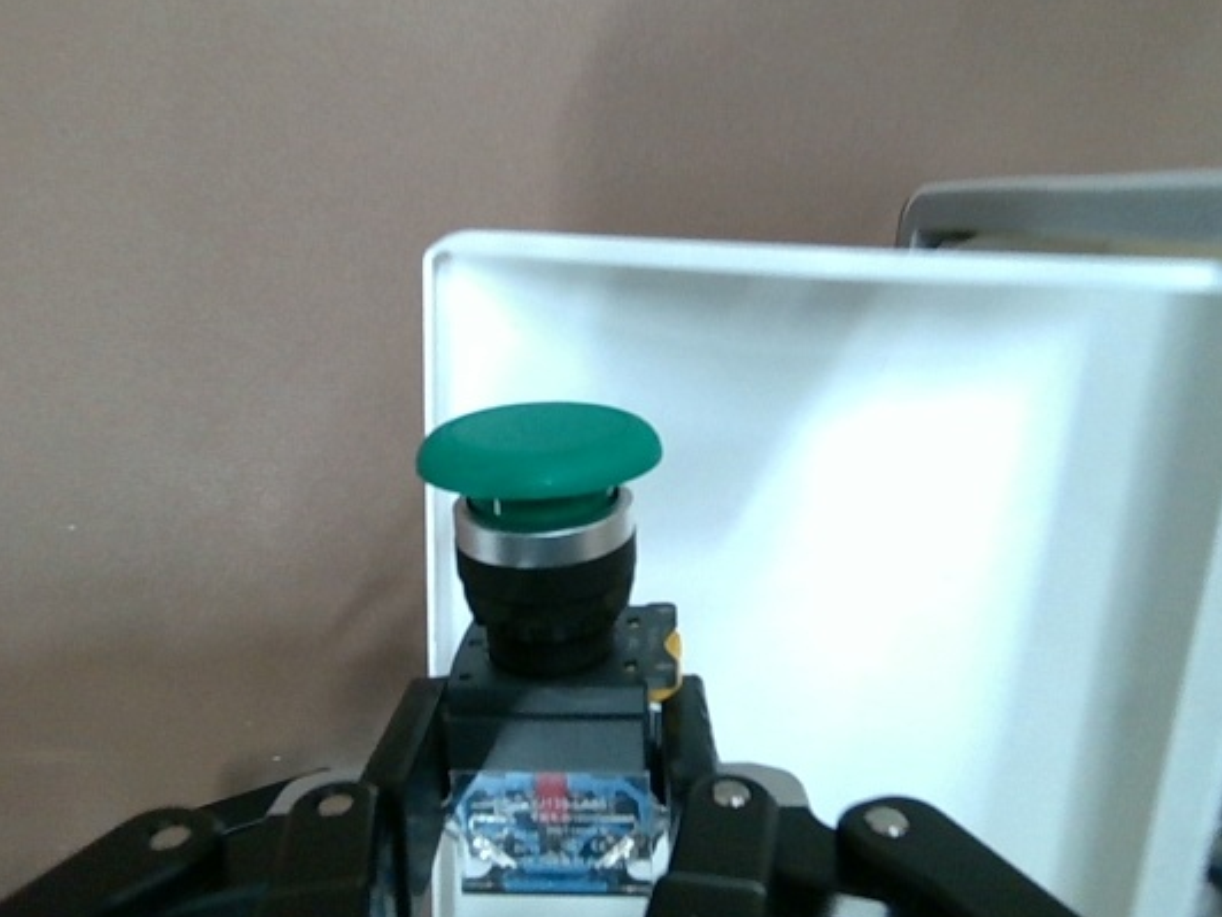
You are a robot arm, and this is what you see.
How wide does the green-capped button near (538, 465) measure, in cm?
3.8
